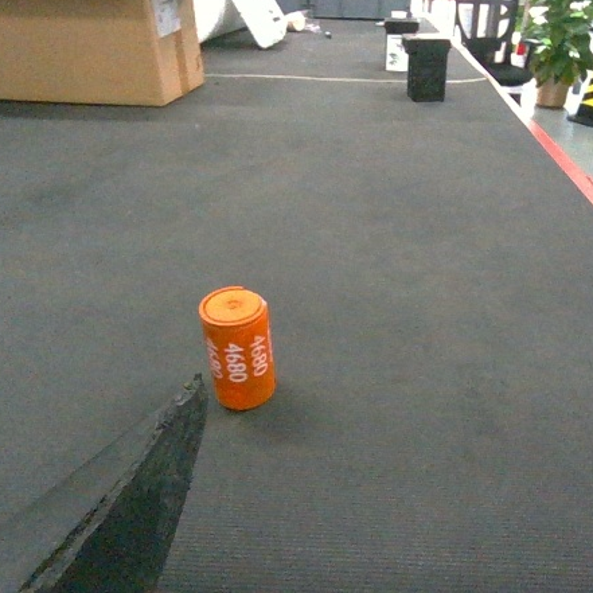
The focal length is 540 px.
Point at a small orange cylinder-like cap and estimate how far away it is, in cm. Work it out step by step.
Position in the image: (233, 313)
Endpoints: (228, 286), (252, 408)
Span in the image = sqrt((252 - 228)**2 + (408 - 286)**2) = 124 px
True span ~ 9.0 cm
Distance = focal length * true span / span in the image = 540 * 9.0 / 124 = 39.2 cm
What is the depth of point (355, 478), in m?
0.349
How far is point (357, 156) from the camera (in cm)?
90.9
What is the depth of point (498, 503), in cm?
33.6
